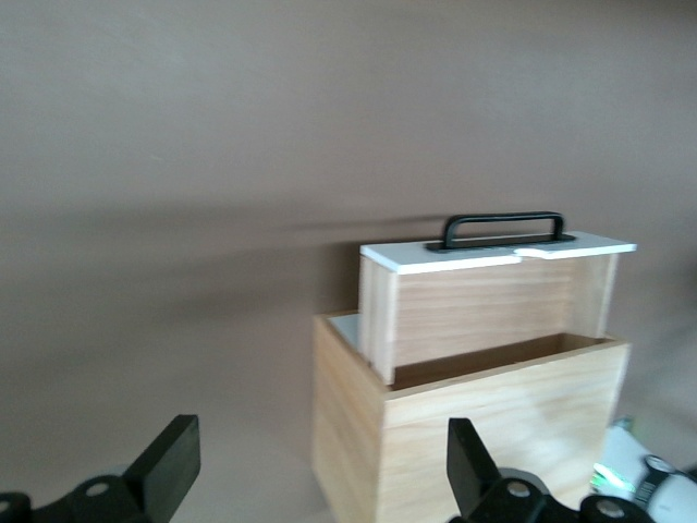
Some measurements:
1. Need depth of the drawer @ (x=496, y=300) from the camera. I need it in inches. Format: JSON
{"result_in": 20.7}
2. depth of the surface at (x=198, y=490)
I need it in inches. Format: JSON
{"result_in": 22.3}
3. What distance separates the surface at (x=431, y=375) from the camera, in inches? Format: JSON
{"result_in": 20.3}
4. the surface at (x=266, y=117) further than 40 in from cam
Format: JSON
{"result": false}
5. Is the surface at (x=413, y=326) in front of the surface at (x=445, y=187), as seen from the camera? Format: JSON
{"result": true}
